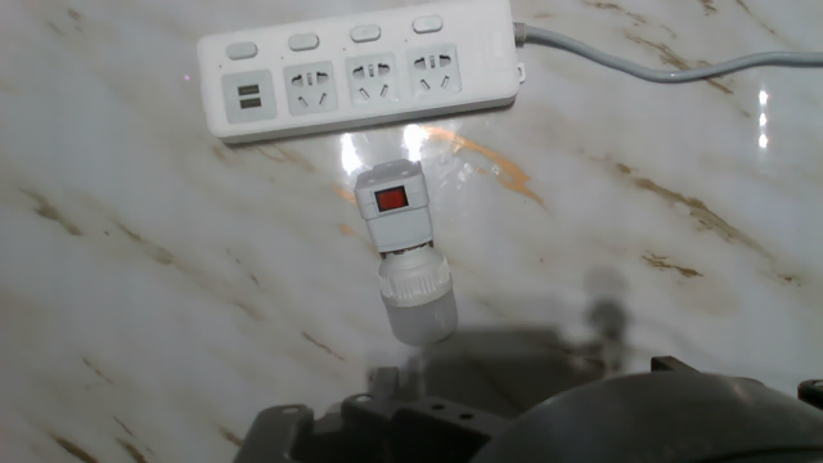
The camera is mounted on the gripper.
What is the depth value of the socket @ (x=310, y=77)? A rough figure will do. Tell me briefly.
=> Looking through the camera, the socket @ (x=310, y=77) is about 39 centimeters away.
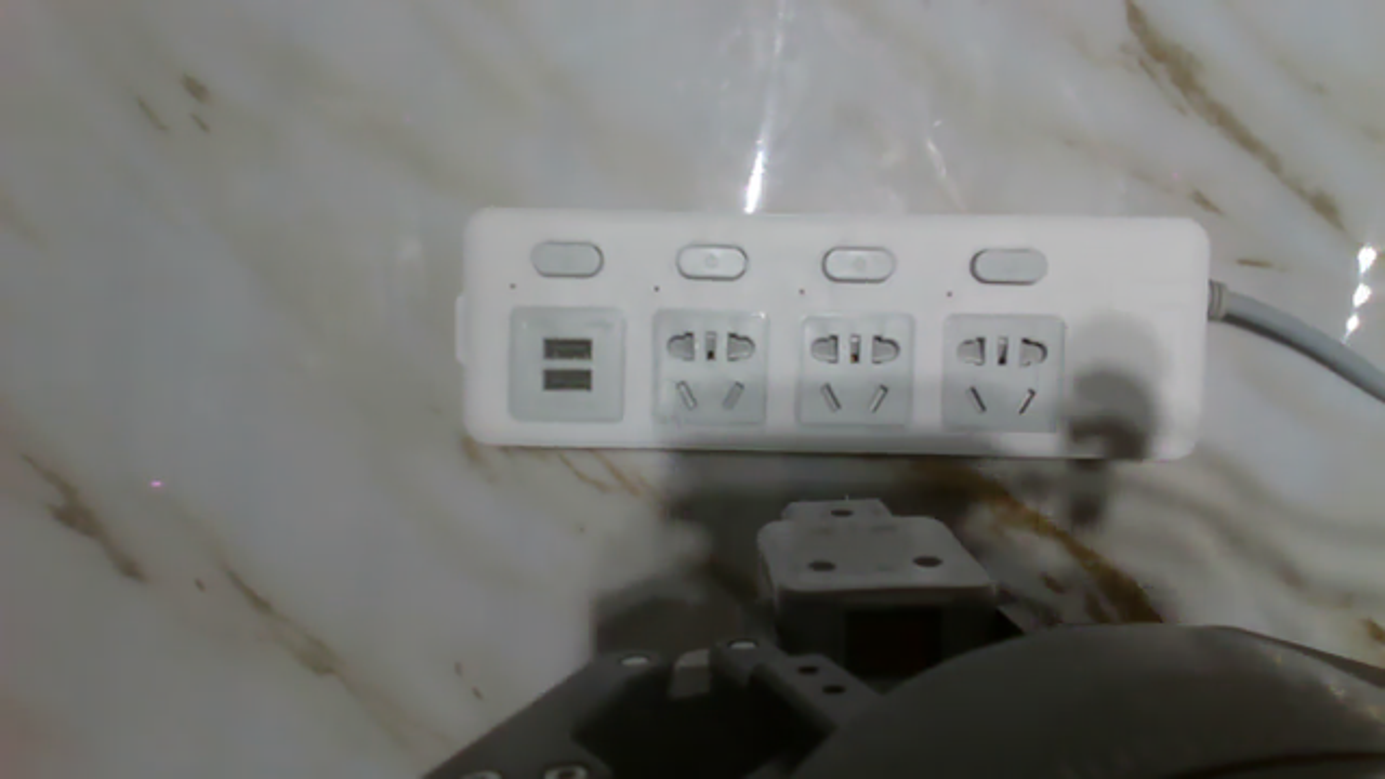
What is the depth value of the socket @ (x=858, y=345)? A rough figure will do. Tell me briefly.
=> Looking through the camera, the socket @ (x=858, y=345) is about 28 centimeters away.
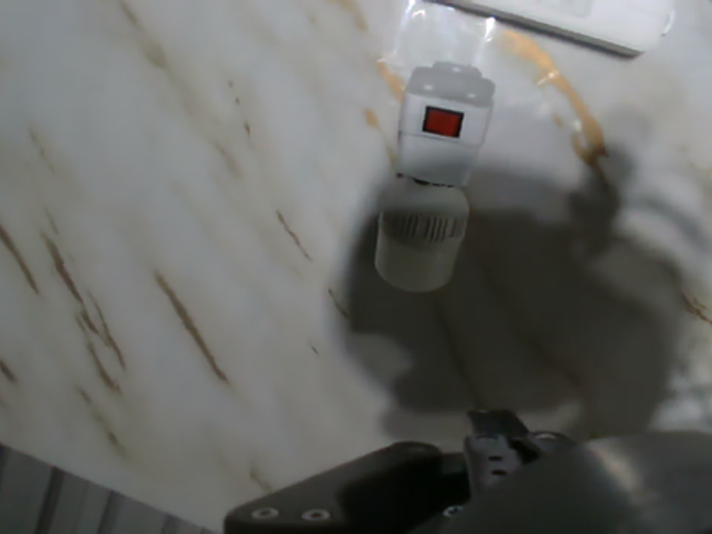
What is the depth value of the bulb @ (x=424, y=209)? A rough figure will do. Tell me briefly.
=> Looking through the camera, the bulb @ (x=424, y=209) is about 36 centimeters away.
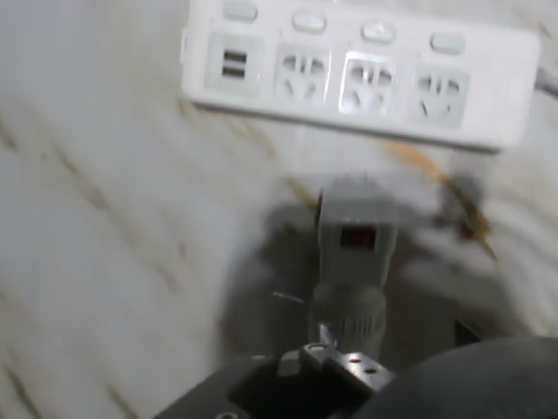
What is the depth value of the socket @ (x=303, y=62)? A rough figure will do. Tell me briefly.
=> Looking through the camera, the socket @ (x=303, y=62) is about 32 centimeters away.
